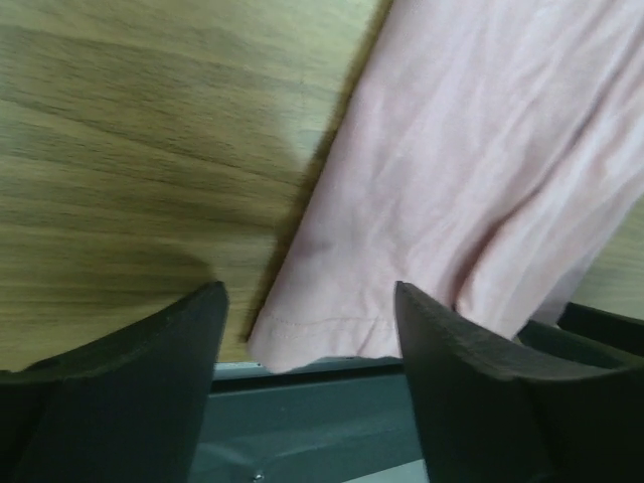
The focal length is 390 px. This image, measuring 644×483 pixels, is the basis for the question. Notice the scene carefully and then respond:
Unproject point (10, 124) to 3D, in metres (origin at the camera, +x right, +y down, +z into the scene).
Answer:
(-0.076, -0.030, 0.095)

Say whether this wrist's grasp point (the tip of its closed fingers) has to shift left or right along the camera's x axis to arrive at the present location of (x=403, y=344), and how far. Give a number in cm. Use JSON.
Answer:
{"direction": "right", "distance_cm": 3.3}

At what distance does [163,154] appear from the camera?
11.4 cm

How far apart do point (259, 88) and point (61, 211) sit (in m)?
0.067

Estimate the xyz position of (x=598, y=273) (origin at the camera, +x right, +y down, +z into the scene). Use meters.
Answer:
(0.203, 0.019, 0.290)

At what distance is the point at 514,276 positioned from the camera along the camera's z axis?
0.239 metres

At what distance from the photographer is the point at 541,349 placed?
0.255m

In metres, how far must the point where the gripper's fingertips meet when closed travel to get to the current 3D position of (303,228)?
0.023

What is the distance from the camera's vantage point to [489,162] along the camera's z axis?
172 millimetres

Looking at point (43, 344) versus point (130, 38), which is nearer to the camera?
point (130, 38)

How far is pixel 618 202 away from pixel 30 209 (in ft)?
0.967

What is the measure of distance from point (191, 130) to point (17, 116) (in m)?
0.041

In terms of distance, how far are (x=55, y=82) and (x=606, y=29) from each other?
0.193m

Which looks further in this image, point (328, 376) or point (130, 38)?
point (328, 376)

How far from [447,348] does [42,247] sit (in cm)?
11.6

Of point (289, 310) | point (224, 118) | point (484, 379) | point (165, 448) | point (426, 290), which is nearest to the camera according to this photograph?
point (484, 379)

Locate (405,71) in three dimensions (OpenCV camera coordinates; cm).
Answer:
(2.7, -5.8, 13.0)

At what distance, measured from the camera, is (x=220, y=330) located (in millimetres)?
144

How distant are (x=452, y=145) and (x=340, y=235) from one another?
58 millimetres

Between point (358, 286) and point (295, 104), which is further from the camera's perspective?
point (358, 286)

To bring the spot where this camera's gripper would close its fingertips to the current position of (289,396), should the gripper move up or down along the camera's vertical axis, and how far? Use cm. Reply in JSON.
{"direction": "down", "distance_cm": 6.6}

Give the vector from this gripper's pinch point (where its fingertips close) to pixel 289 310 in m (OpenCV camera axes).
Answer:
(-0.010, 0.012, 0.024)

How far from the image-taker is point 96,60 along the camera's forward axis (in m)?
0.094

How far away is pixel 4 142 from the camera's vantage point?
9.6 centimetres

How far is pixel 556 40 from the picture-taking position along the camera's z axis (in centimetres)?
14.8

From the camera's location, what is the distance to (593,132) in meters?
0.189

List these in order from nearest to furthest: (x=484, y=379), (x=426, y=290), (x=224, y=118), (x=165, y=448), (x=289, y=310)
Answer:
(x=484, y=379) → (x=165, y=448) → (x=224, y=118) → (x=289, y=310) → (x=426, y=290)
